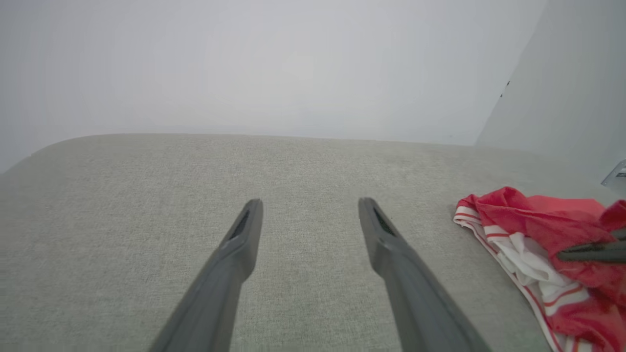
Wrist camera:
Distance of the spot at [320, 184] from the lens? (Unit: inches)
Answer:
The camera is 12.3 inches from the spot at [320, 184].
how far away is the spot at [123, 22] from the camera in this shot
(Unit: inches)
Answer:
It's 16.8 inches away.
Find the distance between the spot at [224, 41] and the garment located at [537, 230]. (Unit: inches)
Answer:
Roughly 21.9 inches.
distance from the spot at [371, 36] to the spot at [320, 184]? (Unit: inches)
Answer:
Looks like 15.6 inches.
